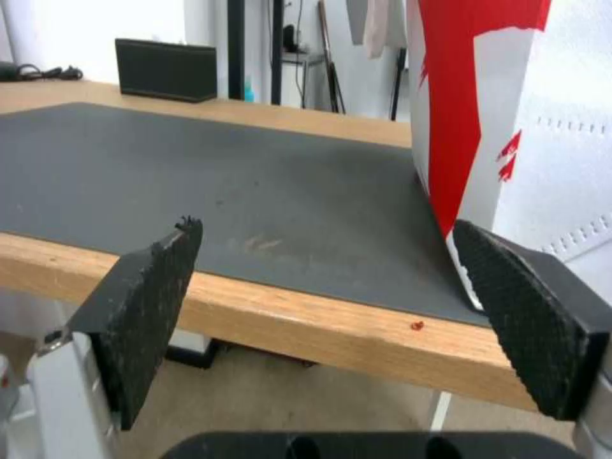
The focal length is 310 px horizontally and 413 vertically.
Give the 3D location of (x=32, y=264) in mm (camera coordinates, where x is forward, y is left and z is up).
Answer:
(237, 211, -22)

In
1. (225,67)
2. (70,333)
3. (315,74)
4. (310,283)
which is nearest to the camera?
(70,333)

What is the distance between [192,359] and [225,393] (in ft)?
0.585

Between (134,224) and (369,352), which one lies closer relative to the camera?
(369,352)

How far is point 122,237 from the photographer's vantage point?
0.857ft

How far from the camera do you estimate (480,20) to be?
197mm

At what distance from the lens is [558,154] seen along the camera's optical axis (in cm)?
18.7

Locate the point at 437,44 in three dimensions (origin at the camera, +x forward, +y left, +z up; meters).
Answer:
(0.244, -0.103, 0.107)

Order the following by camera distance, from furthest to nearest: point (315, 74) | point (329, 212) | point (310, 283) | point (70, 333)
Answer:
point (315, 74)
point (329, 212)
point (310, 283)
point (70, 333)

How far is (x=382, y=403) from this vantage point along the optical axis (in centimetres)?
113.9

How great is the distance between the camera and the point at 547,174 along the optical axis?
7.52 inches

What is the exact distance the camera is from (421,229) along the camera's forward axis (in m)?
0.320

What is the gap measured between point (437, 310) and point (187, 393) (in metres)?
1.099

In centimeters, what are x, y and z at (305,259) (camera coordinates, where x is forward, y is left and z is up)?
(25.9, 0.2, -2.1)

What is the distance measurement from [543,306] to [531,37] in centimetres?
14.8

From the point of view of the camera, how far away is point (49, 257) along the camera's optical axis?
0.782 feet

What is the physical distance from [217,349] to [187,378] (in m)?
0.146

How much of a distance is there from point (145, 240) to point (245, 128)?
0.346 meters

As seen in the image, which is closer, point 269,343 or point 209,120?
point 269,343

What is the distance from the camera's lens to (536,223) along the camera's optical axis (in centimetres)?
20.0

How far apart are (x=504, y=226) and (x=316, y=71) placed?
2.401 meters

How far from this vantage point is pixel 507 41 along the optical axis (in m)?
0.183

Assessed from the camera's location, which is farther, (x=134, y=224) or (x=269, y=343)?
(x=134, y=224)
